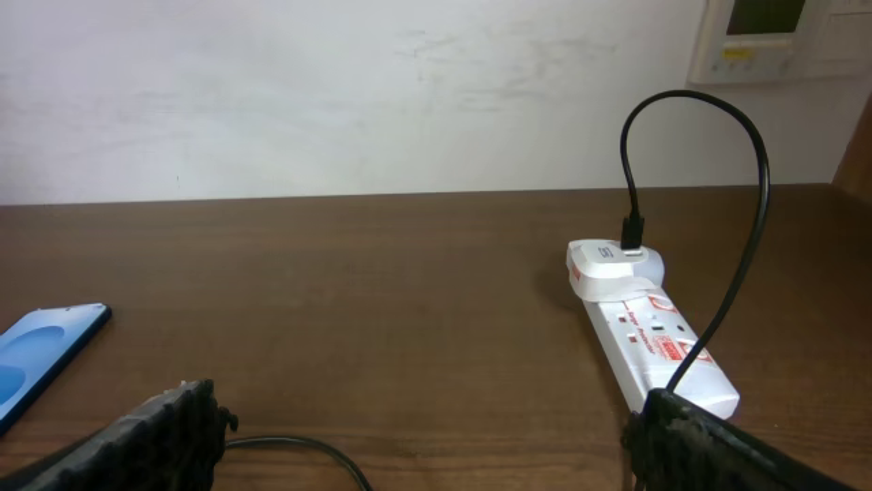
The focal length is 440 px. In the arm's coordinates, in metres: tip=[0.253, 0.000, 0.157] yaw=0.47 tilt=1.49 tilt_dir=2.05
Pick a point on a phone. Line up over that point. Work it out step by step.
Phone: at (41, 343)
Going straight down, the gripper lands: below the picture
Offset right in the picture ≈ -0.327 m
Offset up in the picture ≈ 0.204 m
Picture right, in the arm's axes = (cos(yaw), sin(yaw)) = (cos(0.47), sin(0.47)) = (0.892, 0.453)
Picture up, in the arm's axes = (-sin(yaw), cos(yaw)) = (-0.453, 0.892)
Move = offset right × picture right + offset up × picture up = -0.327 × (0.892, 0.453) + 0.204 × (-0.453, 0.892) = (-0.384, 0.034) m
New position = tip + move = (0.253, 0.000) + (-0.384, 0.034) = (-0.131, 0.034) m
Length of the move = √((-0.384)² + 0.034²) = 0.386 m
Lined up before moving (within 0.02 m)? 0.386 ≥ 0.02, so no
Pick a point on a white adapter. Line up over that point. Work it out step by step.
White adapter: at (646, 334)
Going straight down, the gripper lands: below the picture
Offset right in the picture ≈ 0.151 m
Offset up in the picture ≈ 0.187 m
Picture right, in the arm's axes = (cos(yaw), sin(yaw)) = (cos(0.47), sin(0.47)) = (0.892, 0.453)
Picture up, in the arm's axes = (-sin(yaw), cos(yaw)) = (-0.453, 0.892)
Move = offset right × picture right + offset up × picture up = 0.151 × (0.892, 0.453) + 0.187 × (-0.453, 0.892) = (0.050, 0.235) m
New position = tip + move = (0.253, 0.000) + (0.050, 0.235) = (0.303, 0.235) m
Length of the move = √(0.050² + 0.235²) = 0.240 m
Lined up before moving (within 0.02 m)? 0.240 ≥ 0.02, so no
